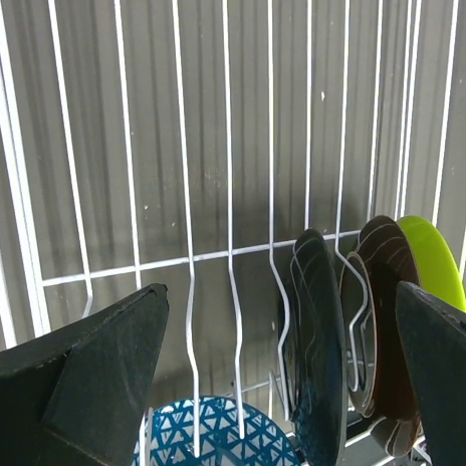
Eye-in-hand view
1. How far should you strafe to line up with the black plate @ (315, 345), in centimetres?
Right 1.9 cm.
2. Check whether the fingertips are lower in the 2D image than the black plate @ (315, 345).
No.
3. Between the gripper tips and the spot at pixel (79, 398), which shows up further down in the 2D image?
The spot at pixel (79, 398).
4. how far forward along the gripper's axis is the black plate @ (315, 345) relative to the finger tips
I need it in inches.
0.3 in.
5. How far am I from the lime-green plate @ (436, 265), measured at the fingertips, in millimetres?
135 mm.
